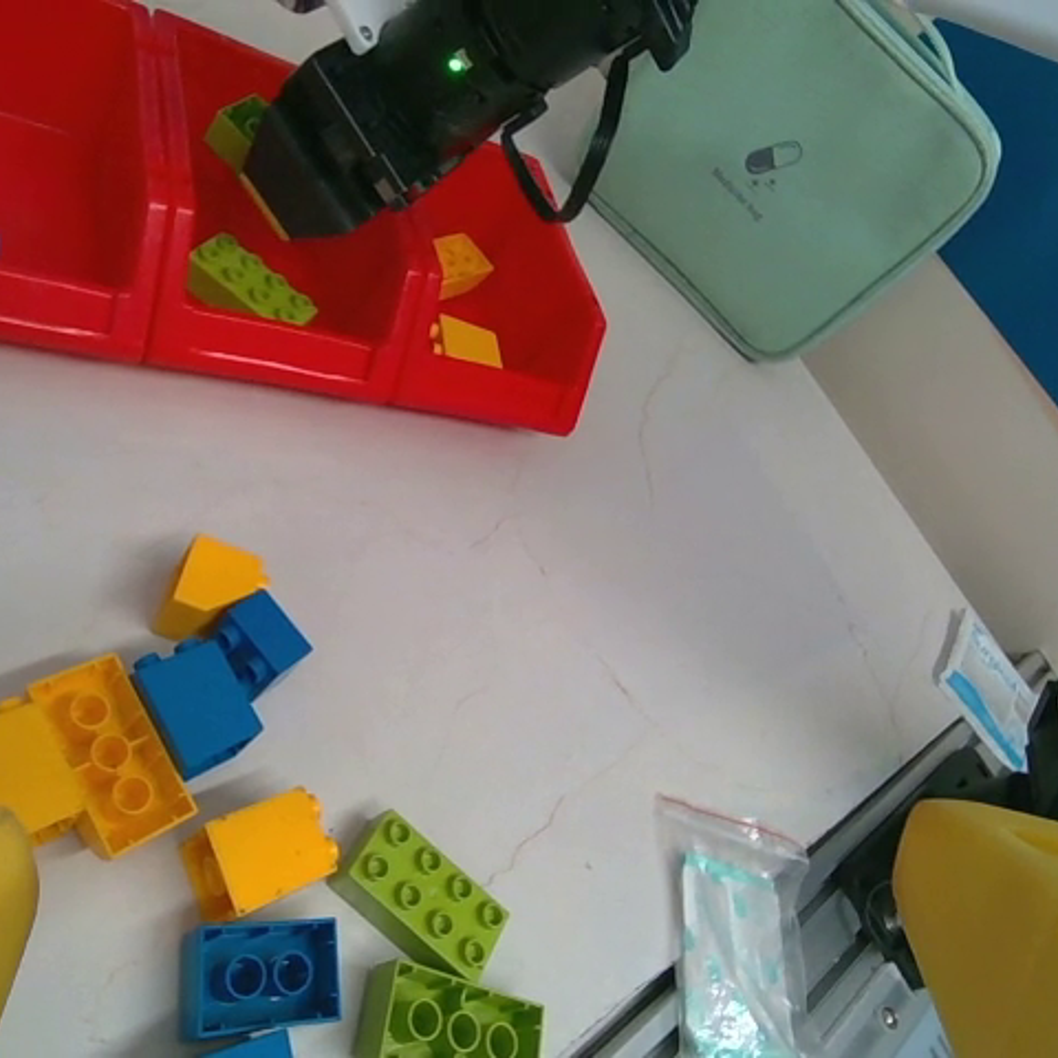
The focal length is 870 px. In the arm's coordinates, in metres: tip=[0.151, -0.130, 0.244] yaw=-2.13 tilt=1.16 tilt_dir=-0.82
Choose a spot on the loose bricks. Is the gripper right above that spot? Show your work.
Loose bricks: at (199, 706)
Where the gripper would land: (58, 1049)
Offset right in the image ≈ 0.015 m
Offset up in the image ≈ 0.102 m
Image right, in the arm's axes = (cos(yaw), sin(yaw)) = (cos(-2.13), sin(-2.13)) = (-0.531, -0.848)
Image up, in the arm's axes = (-sin(yaw), cos(yaw)) = (0.848, -0.531)
Move = offset right * image right + offset up * image up = 0.015 * (-0.531, -0.848) + 0.102 * (0.848, -0.531) = (0.079, -0.067) m
Target = tip + move = (0.151, -0.130) + (0.079, -0.067) = (0.230, -0.197) m
Length of the move = sqrt(0.079^2 + (-0.067)^2) = 0.104 m
Lined up (within 0.02 m)? 0.104 >= 0.02, so no
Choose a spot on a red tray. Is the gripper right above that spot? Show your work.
Red tray: at (7, 314)
Where the gripper would land: (58, 1049)
Offset right in the image ≈ -0.089 m
Offset up in the image ≈ 0.244 m
Image right, in the arm's axes = (cos(yaw), sin(yaw)) = (cos(-2.13), sin(-2.13)) = (-0.531, -0.848)
Image up, in the arm's axes = (-sin(yaw), cos(yaw)) = (0.848, -0.531)
Move = offset right * image right + offset up * image up = -0.089 * (-0.531, -0.848) + 0.244 * (0.848, -0.531) = (0.254, -0.054) m
Target = tip + move = (0.151, -0.130) + (0.254, -0.054) = (0.405, -0.184) m
Length of the move = sqrt(0.254^2 + (-0.054)^2) = 0.260 m
Lined up (within 0.02 m)? 0.260 >= 0.02, so no
